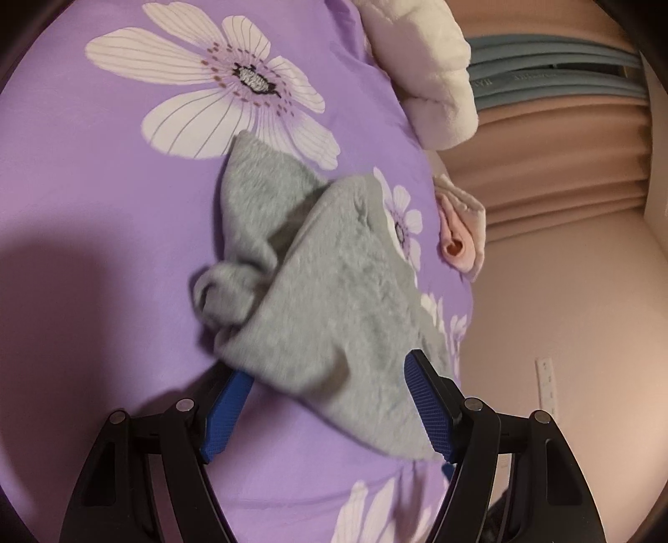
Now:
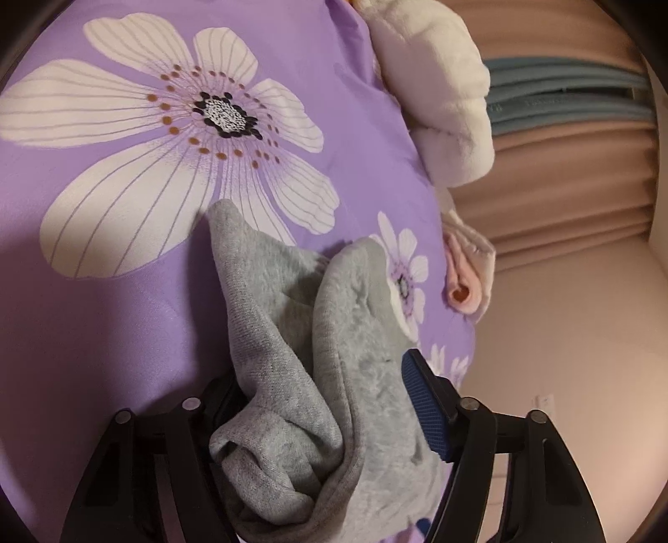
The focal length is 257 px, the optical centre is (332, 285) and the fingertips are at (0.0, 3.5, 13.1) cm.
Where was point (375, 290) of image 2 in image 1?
[373, 212]
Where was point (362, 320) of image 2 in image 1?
[363, 232]
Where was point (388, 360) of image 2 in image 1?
[387, 269]
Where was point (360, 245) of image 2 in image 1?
[360, 175]
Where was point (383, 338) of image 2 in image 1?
[382, 252]
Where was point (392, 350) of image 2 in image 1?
[390, 264]
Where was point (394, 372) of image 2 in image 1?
[393, 282]
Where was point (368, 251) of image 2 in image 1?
[366, 180]
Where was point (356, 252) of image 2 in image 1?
[357, 176]
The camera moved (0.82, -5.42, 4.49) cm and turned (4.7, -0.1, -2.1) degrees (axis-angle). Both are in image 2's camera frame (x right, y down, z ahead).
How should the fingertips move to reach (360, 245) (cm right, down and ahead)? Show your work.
Match in image 1: (360, 175)
Lens distortion: too large to triangulate
Depth ≈ 18.6 cm
Right of the camera = (x - centre x) * depth / focal length = (360 - 332) * 18.6 / 257 = 2.0 cm
Down from the camera = (y - centre y) * depth / focal length = (245 - 285) * 18.6 / 257 = -2.9 cm
Offset = (right, down, depth) - fingertips = (2.0, -2.9, 18.6) - (0.0, 3.5, 13.1) = (2.0, -6.4, 5.5) cm
If I closed now, would that point be between the fingertips? no
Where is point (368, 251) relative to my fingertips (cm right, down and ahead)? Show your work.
Match in image 1: (366, 180)
Lens distortion: too large to triangulate
Depth ≈ 19.4 cm
Right of the camera = (x - centre x) * depth / focal length = (368 - 332) * 19.4 / 257 = 2.7 cm
Down from the camera = (y - centre y) * depth / focal length = (251 - 285) * 19.4 / 257 = -2.6 cm
Offset = (right, down, depth) - fingertips = (2.7, -2.6, 19.4) - (0.0, 3.5, 13.1) = (2.7, -6.1, 6.3) cm
If I closed now, would that point be between the fingertips? no
